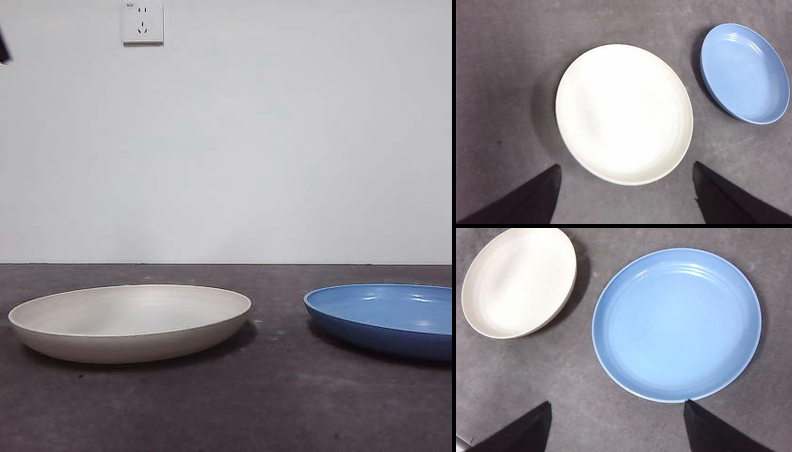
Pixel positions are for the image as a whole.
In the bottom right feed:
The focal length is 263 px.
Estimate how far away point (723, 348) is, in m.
0.311
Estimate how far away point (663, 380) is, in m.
0.318
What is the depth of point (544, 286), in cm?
41.5
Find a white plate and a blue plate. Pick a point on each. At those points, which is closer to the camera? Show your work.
White plate: at (520, 279), depth ≈ 43.4 cm
Blue plate: at (677, 323), depth ≈ 33.8 cm
Compare the depths: 33.8 < 43.4
Answer: blue plate
